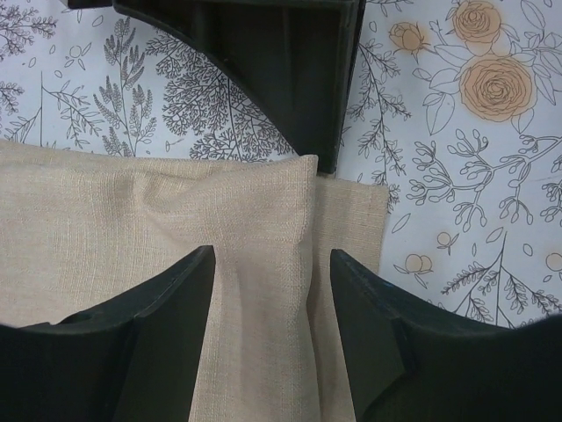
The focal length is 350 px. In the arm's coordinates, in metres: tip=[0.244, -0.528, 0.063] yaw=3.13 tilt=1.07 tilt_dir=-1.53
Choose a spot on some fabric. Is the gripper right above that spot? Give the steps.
Fabric: pixel (92, 224)
Spot straight below the gripper: (274, 258)
Error right in the image ~ -0.106 m
Error up in the image ~ 0.020 m
Image right, in the arm's axes = (cos(yaw), sin(yaw)) = (cos(3.13), sin(3.13)) = (-1.000, 0.012)
Image up, in the arm's axes = (-sin(yaw), cos(yaw)) = (-0.012, -1.000)
Move = error right * image right + error up * image up = -0.106 * (-1.000, 0.012) + 0.020 * (-0.012, -1.000) = (0.106, -0.021) m
Target = tip + move = (0.244, -0.528) + (0.106, -0.021) = (0.350, -0.549) m
Length of the move = sqrt(0.106**2 + (-0.021)**2) = 0.108 m
Lined up (within 0.02 m)? 0.108 >= 0.02, so no
